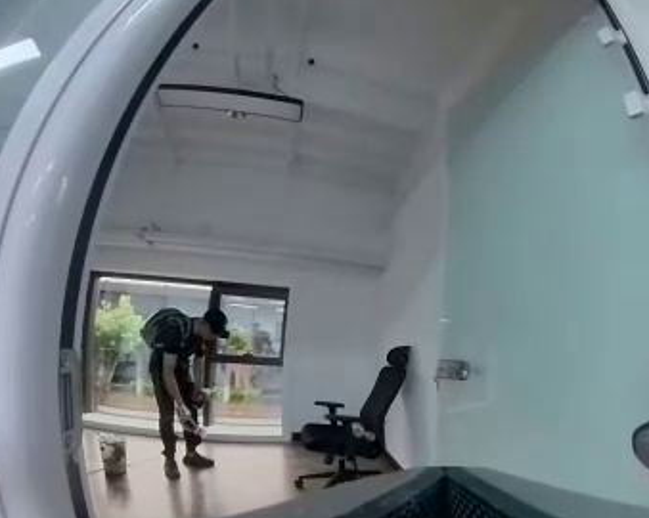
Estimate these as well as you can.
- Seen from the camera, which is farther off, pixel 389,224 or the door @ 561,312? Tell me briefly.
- pixel 389,224
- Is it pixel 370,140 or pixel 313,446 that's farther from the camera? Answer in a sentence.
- Pixel 370,140 is further away.
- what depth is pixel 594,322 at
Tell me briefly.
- Estimated at 49 centimetres.
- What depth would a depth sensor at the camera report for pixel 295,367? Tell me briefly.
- 339 centimetres or so.
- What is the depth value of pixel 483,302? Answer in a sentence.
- That's 94 centimetres.
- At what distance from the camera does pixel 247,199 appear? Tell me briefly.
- Close to 379 centimetres.
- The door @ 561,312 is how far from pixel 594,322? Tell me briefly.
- Roughly 11 centimetres in a straight line.
